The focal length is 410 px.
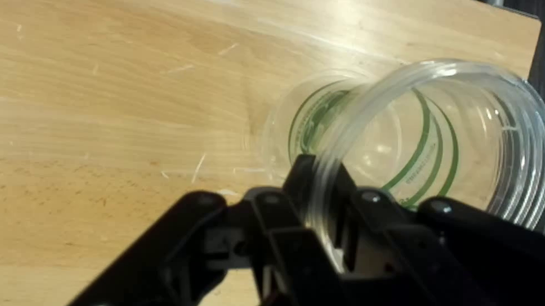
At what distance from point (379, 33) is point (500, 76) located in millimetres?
232

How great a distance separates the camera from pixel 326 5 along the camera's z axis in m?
0.369

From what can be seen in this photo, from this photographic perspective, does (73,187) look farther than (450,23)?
No

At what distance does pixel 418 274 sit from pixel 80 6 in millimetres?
319

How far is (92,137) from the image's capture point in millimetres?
319

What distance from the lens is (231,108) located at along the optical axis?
0.350 meters

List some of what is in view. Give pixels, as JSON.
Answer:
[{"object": "nested cups", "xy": [438, 136]}]

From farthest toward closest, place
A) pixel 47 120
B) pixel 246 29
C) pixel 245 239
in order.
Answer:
1. pixel 246 29
2. pixel 47 120
3. pixel 245 239

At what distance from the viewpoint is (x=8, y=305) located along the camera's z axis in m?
0.308

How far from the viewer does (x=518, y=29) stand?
1.409 feet

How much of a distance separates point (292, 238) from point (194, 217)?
30 mm

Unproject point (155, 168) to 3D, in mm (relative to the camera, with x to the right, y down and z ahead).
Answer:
(-97, 13, 335)

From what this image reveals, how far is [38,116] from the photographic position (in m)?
0.307

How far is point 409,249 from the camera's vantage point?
3.71 inches

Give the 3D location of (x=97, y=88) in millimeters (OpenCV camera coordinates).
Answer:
(-139, -51, 319)

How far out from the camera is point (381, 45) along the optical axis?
38.8cm

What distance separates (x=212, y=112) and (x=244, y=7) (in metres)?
0.093

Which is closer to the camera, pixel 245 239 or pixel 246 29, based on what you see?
pixel 245 239
